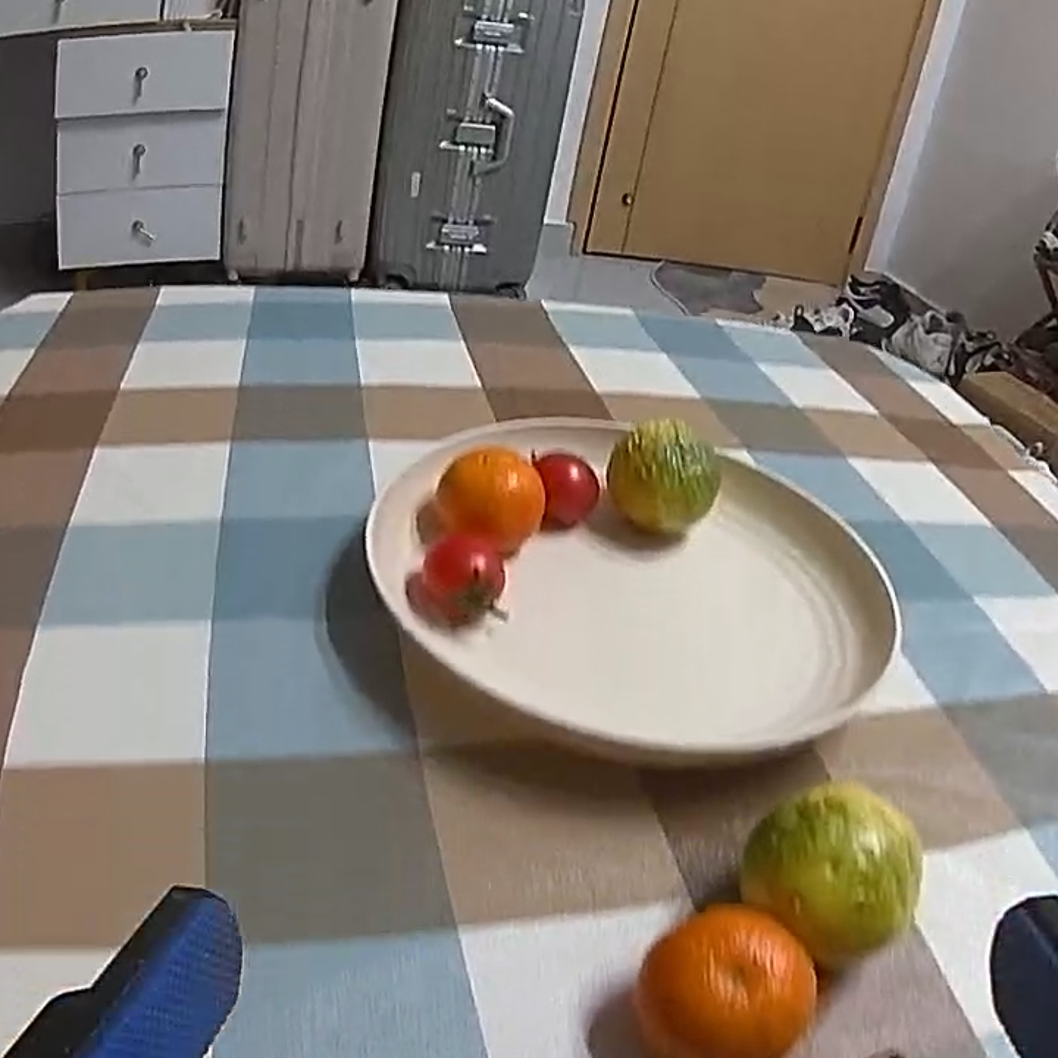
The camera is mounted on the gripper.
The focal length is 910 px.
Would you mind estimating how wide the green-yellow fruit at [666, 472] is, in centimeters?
Approx. 4.5 cm

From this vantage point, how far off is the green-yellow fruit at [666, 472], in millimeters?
Approx. 353 mm

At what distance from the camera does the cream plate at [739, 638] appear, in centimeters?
Approx. 33.7 cm

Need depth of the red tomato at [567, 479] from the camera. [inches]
Approx. 14.1 in

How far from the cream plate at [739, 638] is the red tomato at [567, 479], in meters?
Approx. 0.094 m

